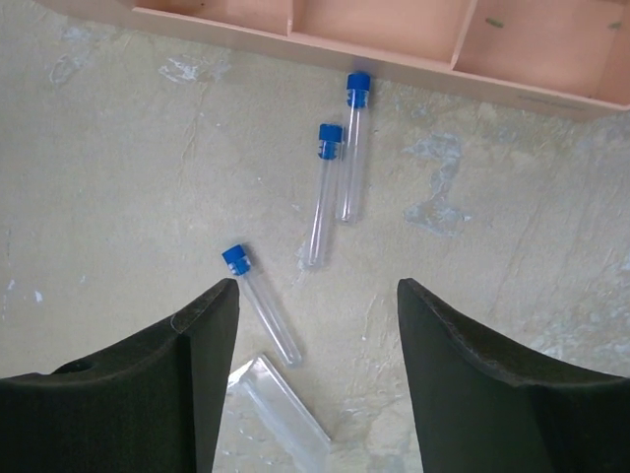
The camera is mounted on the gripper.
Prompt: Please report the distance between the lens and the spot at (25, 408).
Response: 4.6 centimeters.

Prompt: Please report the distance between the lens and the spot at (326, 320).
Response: 26.6 centimeters.

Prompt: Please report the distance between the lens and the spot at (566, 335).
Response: 24.5 centimeters.

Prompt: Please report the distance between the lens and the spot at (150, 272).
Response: 27.9 centimeters.

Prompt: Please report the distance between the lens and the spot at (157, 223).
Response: 27.4 centimeters.

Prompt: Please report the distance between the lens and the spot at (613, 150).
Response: 22.9 centimeters.

